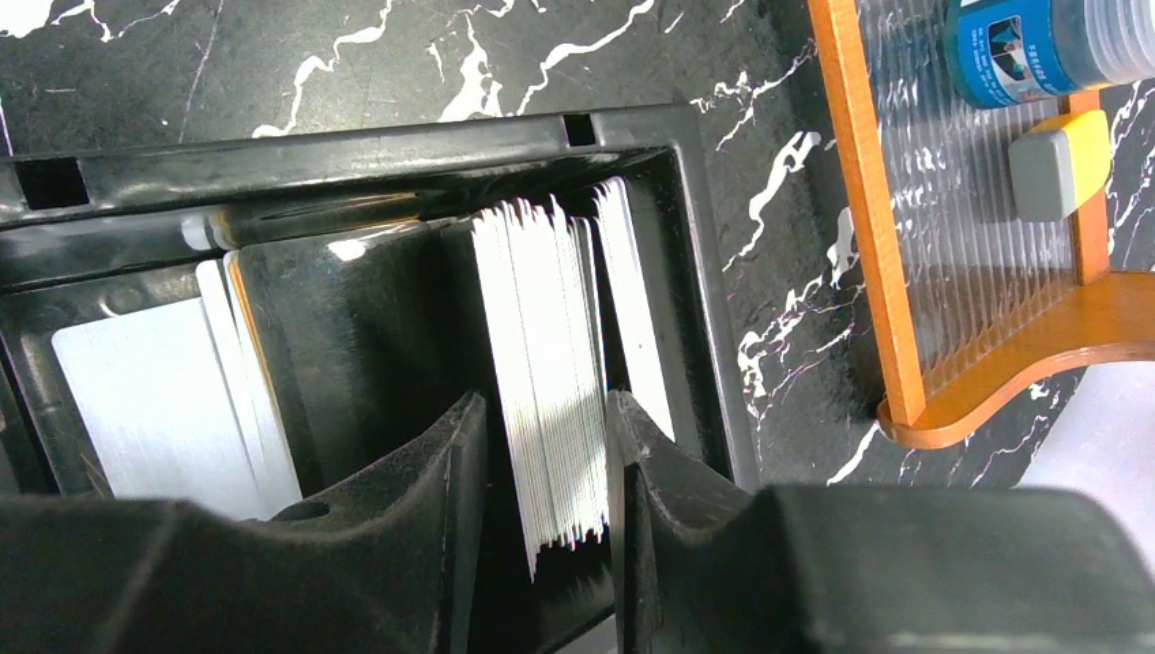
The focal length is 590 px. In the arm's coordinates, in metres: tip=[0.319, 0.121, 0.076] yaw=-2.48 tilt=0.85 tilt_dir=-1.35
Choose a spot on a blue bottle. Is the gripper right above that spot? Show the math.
Blue bottle: at (1034, 48)
Spot straight below the gripper: (547, 403)
Offset right in the picture: about 0.219 m
Offset up in the picture: about 0.120 m
Picture right, in the arm's axes = (cos(yaw), sin(yaw)) = (cos(-2.48), sin(-2.48)) = (-0.789, -0.614)
Picture up, in the arm's axes = (-sin(yaw), cos(yaw)) = (0.614, -0.789)
Move = offset right * picture right + offset up * picture up = 0.219 * (-0.789, -0.614) + 0.120 * (0.614, -0.789) = (-0.099, -0.229) m
New position = tip + move = (0.319, 0.121) + (-0.099, -0.229) = (0.220, -0.108) m
Length of the move = sqrt((-0.099)^2 + (-0.229)^2) = 0.249 m
Lined up (within 0.02 m)? 0.249 >= 0.02, so no
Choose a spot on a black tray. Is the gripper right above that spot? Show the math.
Black tray: at (341, 143)
Spot straight below the gripper: (547, 403)
Offset right in the picture: about -0.047 m
Offset up in the picture: about 0.057 m
Picture right, in the arm's axes = (cos(yaw), sin(yaw)) = (cos(-2.48), sin(-2.48)) = (-0.789, -0.614)
Picture up, in the arm's axes = (-sin(yaw), cos(yaw)) = (0.614, -0.789)
Move = offset right * picture right + offset up * picture up = -0.047 * (-0.789, -0.614) + 0.057 * (0.614, -0.789) = (0.072, -0.016) m
New position = tip + move = (0.319, 0.121) + (0.072, -0.016) = (0.391, 0.105) m
Length of the move = sqrt(0.072^2 + (-0.016)^2) = 0.074 m
Lined up (within 0.02 m)? 0.074 >= 0.02, so no
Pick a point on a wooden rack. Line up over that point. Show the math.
Wooden rack: at (857, 205)
Spot straight below the gripper: (547, 403)
Offset right in the picture: about 0.162 m
Offset up in the picture: about 0.058 m
Picture right, in the arm's axes = (cos(yaw), sin(yaw)) = (cos(-2.48), sin(-2.48)) = (-0.789, -0.614)
Picture up, in the arm's axes = (-sin(yaw), cos(yaw)) = (0.614, -0.789)
Move = offset right * picture right + offset up * picture up = 0.162 * (-0.789, -0.614) + 0.058 * (0.614, -0.789) = (-0.092, -0.145) m
New position = tip + move = (0.319, 0.121) + (-0.092, -0.145) = (0.227, -0.024) m
Length of the move = sqrt((-0.092)^2 + (-0.145)^2) = 0.172 m
Lined up before the move (within 0.02 m)? 0.172 >= 0.02, so no
